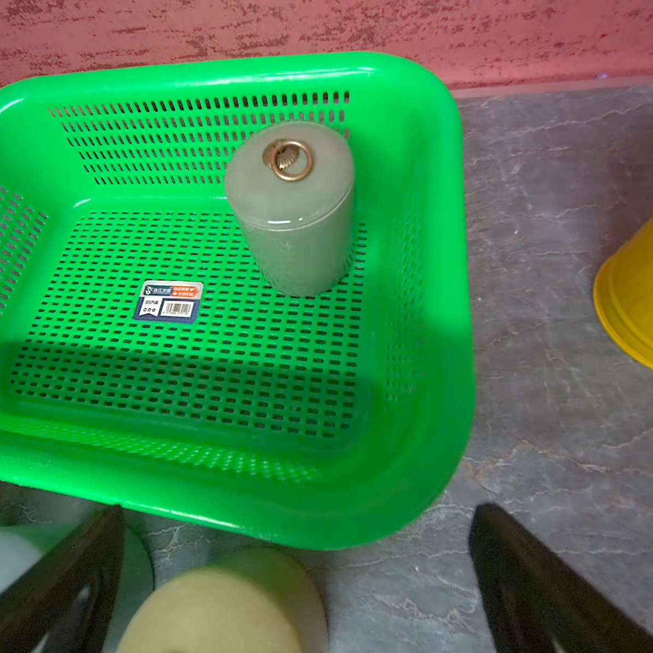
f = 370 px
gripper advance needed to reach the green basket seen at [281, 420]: 14 centimetres
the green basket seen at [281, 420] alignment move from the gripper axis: left by 1 centimetre / down by 8 centimetres
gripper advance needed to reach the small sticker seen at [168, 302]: 21 centimetres
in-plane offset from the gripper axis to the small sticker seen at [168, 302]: left by 10 centimetres / down by 3 centimetres
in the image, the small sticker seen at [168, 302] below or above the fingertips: above
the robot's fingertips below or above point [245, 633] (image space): above
